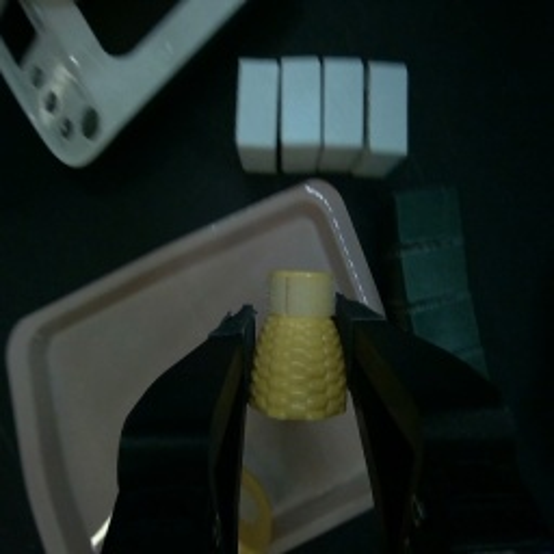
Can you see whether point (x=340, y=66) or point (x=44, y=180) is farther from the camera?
Point (x=44, y=180)

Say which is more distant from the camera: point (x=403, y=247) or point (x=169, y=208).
Point (x=169, y=208)

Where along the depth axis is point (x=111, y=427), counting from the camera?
8.0 inches

